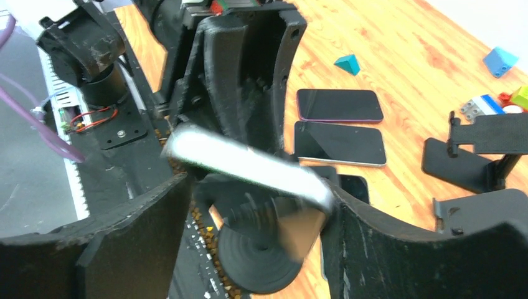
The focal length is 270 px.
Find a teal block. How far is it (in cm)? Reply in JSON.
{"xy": [347, 63], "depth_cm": 51.4}
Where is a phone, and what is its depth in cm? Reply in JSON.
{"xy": [327, 105], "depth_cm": 46.4}
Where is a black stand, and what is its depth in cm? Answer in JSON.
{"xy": [477, 174], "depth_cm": 41.7}
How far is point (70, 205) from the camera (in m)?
0.348
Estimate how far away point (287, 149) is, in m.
0.420
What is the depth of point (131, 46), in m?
0.513
